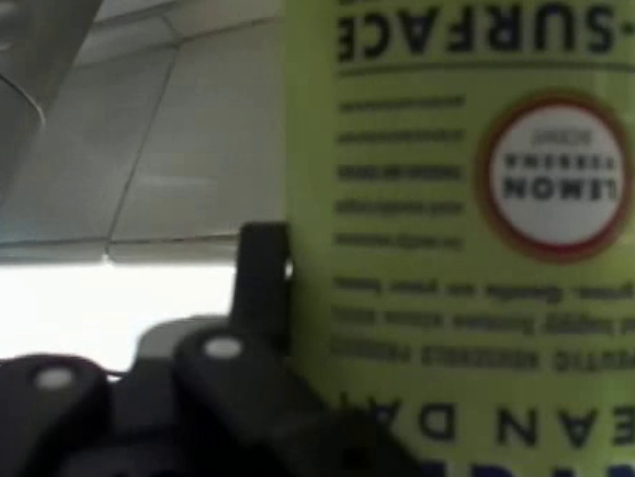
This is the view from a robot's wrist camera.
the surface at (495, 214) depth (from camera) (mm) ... 128
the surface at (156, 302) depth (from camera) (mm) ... 345
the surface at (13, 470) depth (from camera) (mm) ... 99
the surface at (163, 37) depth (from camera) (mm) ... 353
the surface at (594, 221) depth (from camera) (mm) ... 128
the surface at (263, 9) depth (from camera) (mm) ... 317
